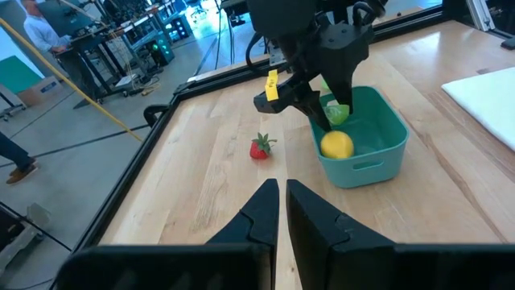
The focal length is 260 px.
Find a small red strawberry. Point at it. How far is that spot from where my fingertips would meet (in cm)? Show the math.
Where the fingertips would meet: pixel (283, 193), depth: about 11.0 cm
Small red strawberry: pixel (260, 148), depth: about 41.1 cm
Ahead = object depth - fingertip depth = 41.1 - 11.0 = 30.1 cm
Right of the fingertips: about -0.9 cm
Down from the fingertips: about -1.8 cm
Straight-line distance = sqrt(ahead^2 + right^2 + down^2) = sqrt(30.1^2 + (-0.9)^2 + (-1.8)^2) = 30.2 cm
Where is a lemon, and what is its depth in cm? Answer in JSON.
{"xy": [336, 146], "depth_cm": 34.2}
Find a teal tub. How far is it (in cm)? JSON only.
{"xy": [374, 127], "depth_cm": 38.2}
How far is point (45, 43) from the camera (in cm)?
323.3
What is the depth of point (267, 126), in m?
0.50
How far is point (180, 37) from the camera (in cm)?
536.3
